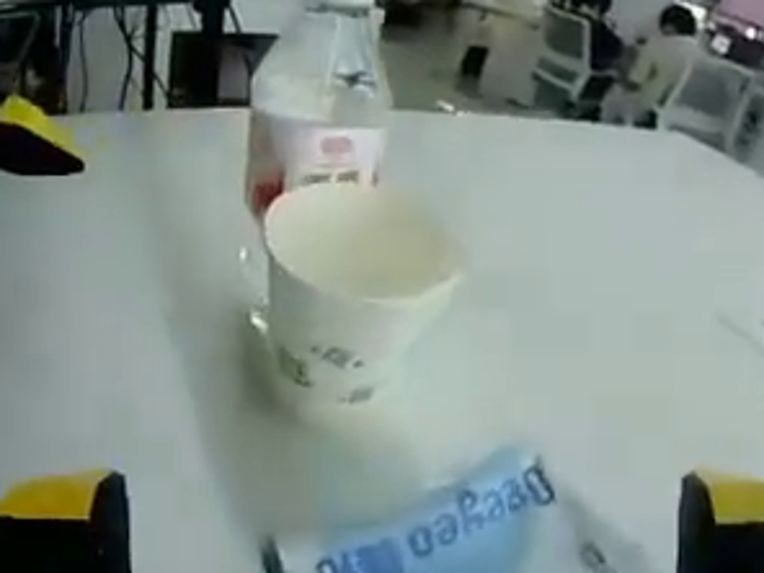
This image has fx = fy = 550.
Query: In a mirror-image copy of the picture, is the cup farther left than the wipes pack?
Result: No.
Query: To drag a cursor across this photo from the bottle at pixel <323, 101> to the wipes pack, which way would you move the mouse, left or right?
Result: Right.
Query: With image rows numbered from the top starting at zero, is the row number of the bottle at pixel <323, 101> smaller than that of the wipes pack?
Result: Yes.
